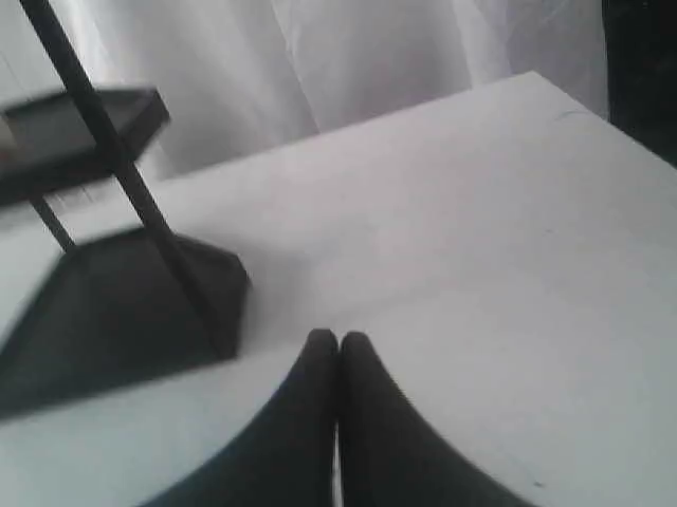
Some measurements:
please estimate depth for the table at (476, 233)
The z-distance from the camera to the table at (476, 233) is 17.0 in.

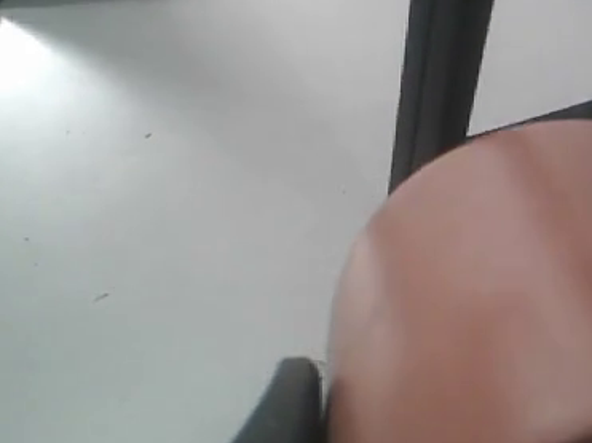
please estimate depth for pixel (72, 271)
The z-distance from the camera to pixel (72, 271) is 17.4 in.

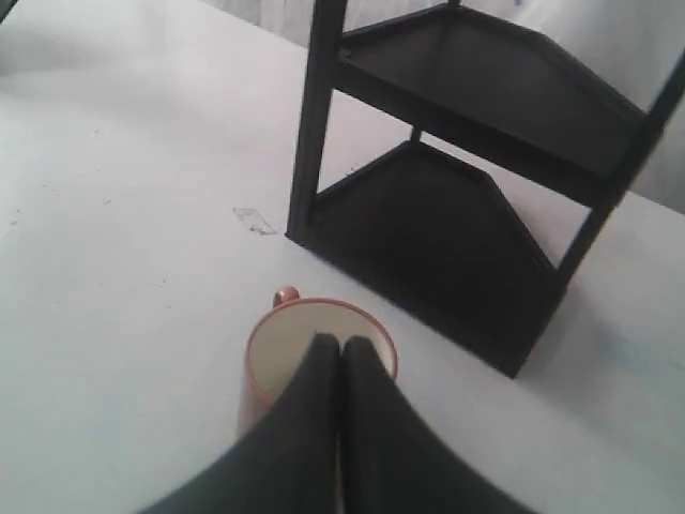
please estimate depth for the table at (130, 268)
The z-distance from the camera to the table at (130, 268) is 16.9 in.

